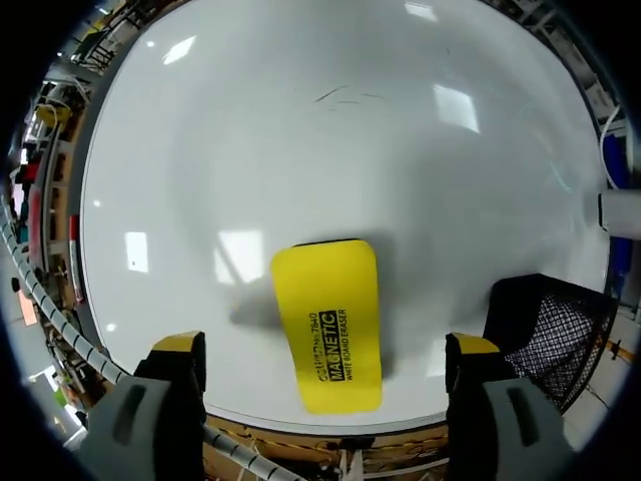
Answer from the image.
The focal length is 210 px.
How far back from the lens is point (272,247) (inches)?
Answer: 4.9 inches or so.
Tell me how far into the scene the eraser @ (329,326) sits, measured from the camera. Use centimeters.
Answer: It's 9.8 centimeters away.
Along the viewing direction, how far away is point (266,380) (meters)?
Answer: 0.134 meters, roughly.
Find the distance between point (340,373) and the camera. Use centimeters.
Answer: About 10.0 centimeters.
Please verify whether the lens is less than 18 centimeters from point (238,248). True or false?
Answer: True
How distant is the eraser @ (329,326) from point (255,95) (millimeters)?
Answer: 153 millimeters or so.
